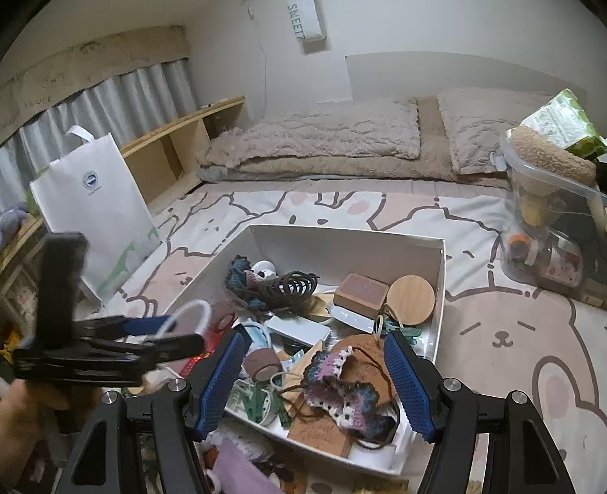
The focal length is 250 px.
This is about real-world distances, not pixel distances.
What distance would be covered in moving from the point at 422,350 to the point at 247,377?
0.226 m

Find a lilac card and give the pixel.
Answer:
[247, 482]

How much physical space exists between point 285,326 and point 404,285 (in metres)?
0.172

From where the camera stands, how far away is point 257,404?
246 millimetres

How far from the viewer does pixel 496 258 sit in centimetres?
36.7

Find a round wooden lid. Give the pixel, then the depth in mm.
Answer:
(410, 300), 307 mm

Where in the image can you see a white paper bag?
(92,216)

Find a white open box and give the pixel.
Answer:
(345,243)

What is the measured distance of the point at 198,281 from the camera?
13.32 inches

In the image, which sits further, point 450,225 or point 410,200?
point 410,200

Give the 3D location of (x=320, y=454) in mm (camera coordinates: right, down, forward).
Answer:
(10, 146, 133)

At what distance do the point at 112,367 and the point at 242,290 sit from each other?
0.268 m

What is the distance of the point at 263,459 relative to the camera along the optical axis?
189 millimetres

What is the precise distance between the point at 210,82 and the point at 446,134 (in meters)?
1.257

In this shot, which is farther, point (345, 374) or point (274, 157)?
point (274, 157)

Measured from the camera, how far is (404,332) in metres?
0.281

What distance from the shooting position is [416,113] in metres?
0.777

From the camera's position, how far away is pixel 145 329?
0.715ft

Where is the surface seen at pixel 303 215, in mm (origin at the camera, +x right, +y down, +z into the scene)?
(0, -77, 614)

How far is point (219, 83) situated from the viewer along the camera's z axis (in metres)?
1.157
